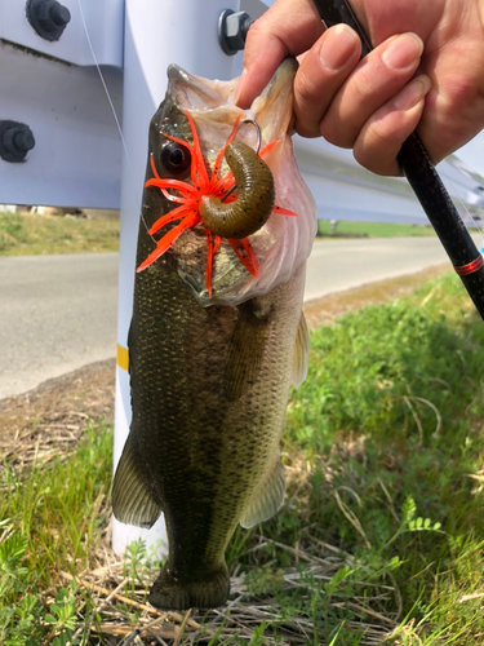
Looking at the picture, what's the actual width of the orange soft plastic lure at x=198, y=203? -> About 7.9 centimetres across.
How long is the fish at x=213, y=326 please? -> About 30.1 centimetres.
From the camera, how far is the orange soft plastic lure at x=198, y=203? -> Its depth is about 34.6 centimetres.
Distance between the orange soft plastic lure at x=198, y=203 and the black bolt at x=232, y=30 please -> ~17.3 centimetres
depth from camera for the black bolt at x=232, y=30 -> About 45.3 centimetres from the camera.
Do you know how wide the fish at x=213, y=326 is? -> About 10.0 centimetres, judging by the image.
